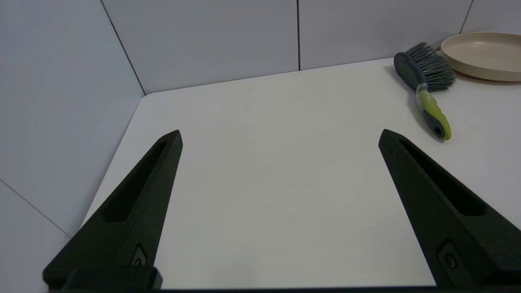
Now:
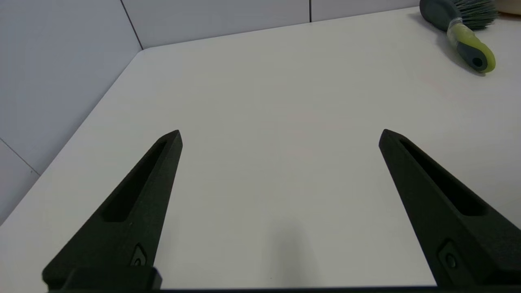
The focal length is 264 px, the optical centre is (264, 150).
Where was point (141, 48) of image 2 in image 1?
[144, 93]
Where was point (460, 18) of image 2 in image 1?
[425, 84]
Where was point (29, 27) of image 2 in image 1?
[59, 106]
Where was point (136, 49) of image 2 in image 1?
[140, 94]
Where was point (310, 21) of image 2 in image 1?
[299, 69]
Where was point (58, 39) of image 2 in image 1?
[80, 109]
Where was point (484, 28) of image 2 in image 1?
[446, 89]
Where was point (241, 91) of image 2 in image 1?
[243, 150]
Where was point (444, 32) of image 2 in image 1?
[413, 91]
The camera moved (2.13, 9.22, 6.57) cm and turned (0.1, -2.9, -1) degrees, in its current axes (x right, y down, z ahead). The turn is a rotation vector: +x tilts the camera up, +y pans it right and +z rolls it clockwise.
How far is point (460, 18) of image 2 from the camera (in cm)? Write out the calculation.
Same point in image 1: (425, 84)
Lens distortion: small
Without the rotation = (425, 84) rotated by (-0.1, 2.9, 1) degrees = (445, 85)
Parallax in y = 85 − 18 = 67 px
Pixels from centre = 85 − 150 = -65 px
Depth = (focal length × move down − pixels from centre × move ahead) / parallax = (264 × 9.22 − (-65) × 6.57) / 67 = (2434.08 − (-427.05)) / 67 = 2861.13 / 67 = 42.7 cm
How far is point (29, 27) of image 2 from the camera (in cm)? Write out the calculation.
Same point in image 1: (59, 106)
Lens distortion: small
Without the rotation = (59, 106) rotated by (-0.1, 2.9, 1) degrees = (80, 105)
Parallax in y = 105 − 27 = 78 px
Pixels from centre = 105 − 150 = -45 px
Depth = (focal length × move down − pixels from centre × move ahead) / parallax = (264 × 9.22 − (-45) × 6.57) / 78 = (2434.08 − (-295.65)) / 78 = 2729.73 / 78 = 35.0 cm
